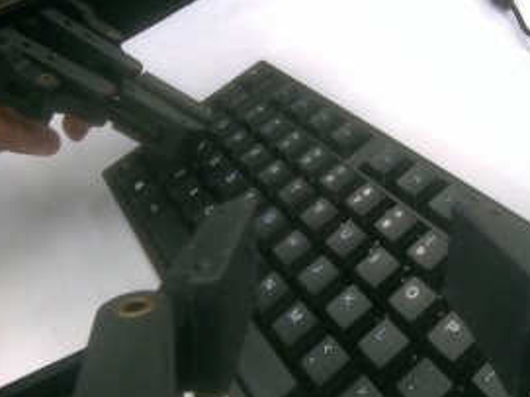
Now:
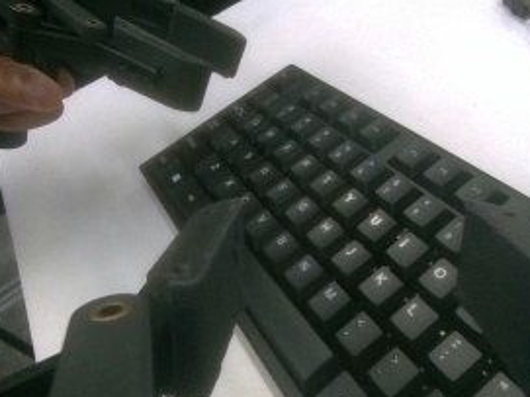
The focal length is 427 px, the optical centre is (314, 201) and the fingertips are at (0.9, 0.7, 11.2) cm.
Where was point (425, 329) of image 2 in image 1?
[394, 355]
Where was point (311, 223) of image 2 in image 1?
[278, 237]
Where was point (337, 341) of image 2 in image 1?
[302, 369]
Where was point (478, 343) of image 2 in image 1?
[449, 370]
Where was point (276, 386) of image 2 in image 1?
out of view
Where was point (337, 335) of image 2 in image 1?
[302, 362]
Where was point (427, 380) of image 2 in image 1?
out of view
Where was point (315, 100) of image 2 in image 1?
[286, 100]
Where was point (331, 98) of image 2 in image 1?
[302, 98]
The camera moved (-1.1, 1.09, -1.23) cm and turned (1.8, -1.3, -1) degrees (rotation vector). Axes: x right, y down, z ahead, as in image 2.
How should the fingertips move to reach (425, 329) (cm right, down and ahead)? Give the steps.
In image 1: (394, 355)
Lens distortion: small
Without the rotation = (394, 355) rotated by (-1.8, 1.3, 1) degrees = (402, 373)
Shift in y = 373 - 329 = 44 px
Pixels from centre = 373 - 201 = 172 px
Depth = (focal length * move down - pixels from centre * move ahead) / shift = (427 * 1.09 - 172 * (-1.23)) / 44 = (465.43 - (-211.56)) / 44 = 676.99 / 44 = 15.4 cm
Right of the camera = (x - centre x) * depth / focal length = (425 - 314) * 15.4 / 427 = 4.0 cm
Down from the camera = (y - centre y) * depth / focal length = (329 - 201) * 15.4 / 427 = 4.6 cm
Offset = (right, down, depth) - fingertips = (4.0, 4.6, 15.4) - (0.9, 0.7, 11.2) = (3.1, 3.9, 4.2) cm
Would the fingertips close on that exact spot? no
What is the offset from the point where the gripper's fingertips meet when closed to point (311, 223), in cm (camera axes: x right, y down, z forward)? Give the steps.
In image 1: (278, 237)
Lens distortion: small
Without the rotation = (278, 237) rotated by (-1.8, 1.3, 1) degrees = (287, 250)
Shift in y = 250 - 223 = 27 px
Pixels from centre = 250 - 201 = 49 px
Depth = (focal length * move down - pixels from centre * move ahead) / shift = (427 * 1.09 - 49 * (-1.23)) / 27 = (465.43 - (-60.27)) / 27 = 525.7 / 27 = 19.5 cm
Right of the camera = (x - centre x) * depth / focal length = (311 - 314) * 19.5 / 427 = -0.1 cm
Down from the camera = (y - centre y) * depth / focal length = (223 - 201) * 19.5 / 427 = 1.0 cm
Offset = (right, down, depth) - fingertips = (-0.1, 1.0, 19.5) - (0.9, 0.7, 11.2) = (-1.0, 0.3, 8.3) cm
Would the fingertips close on that exact spot? no
